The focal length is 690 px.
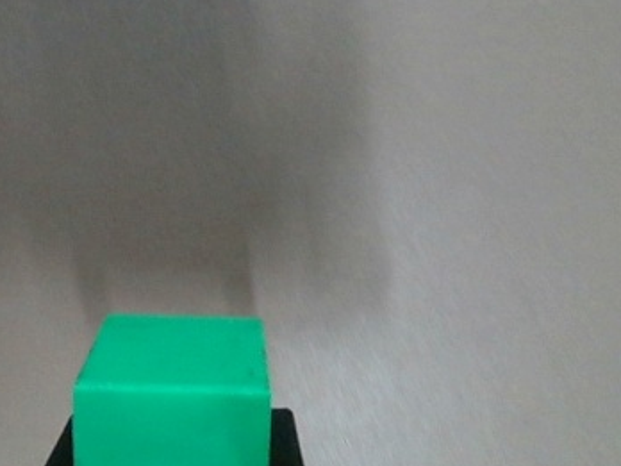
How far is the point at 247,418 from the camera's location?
0.386 feet

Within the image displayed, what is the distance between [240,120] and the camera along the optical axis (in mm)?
197

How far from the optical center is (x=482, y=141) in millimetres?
203

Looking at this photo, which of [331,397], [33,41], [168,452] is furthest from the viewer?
[331,397]

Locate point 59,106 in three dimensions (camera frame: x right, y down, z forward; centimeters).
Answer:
(-7.3, -3.7, 19.2)

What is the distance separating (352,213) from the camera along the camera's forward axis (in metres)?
0.20

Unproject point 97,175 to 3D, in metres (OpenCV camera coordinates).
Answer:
(-0.062, -0.017, 0.196)

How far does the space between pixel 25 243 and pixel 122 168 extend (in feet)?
0.12

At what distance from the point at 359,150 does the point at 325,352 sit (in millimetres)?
60

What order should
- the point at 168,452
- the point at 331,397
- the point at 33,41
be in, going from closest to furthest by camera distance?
the point at 168,452
the point at 33,41
the point at 331,397

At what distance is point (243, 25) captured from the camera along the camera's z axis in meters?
0.19

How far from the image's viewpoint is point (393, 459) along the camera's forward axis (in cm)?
21.4

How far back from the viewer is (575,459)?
0.716 feet

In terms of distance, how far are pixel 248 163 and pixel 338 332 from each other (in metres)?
0.06

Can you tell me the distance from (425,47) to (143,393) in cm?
13.0

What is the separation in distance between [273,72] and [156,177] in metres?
0.05

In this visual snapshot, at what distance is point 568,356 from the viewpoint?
214mm

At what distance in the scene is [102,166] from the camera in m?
0.20

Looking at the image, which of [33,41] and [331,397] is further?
[331,397]

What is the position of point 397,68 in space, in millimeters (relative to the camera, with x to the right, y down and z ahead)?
(24, -47, 198)

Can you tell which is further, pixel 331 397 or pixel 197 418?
pixel 331 397

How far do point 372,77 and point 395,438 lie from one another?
0.350 ft

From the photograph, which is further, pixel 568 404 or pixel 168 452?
pixel 568 404
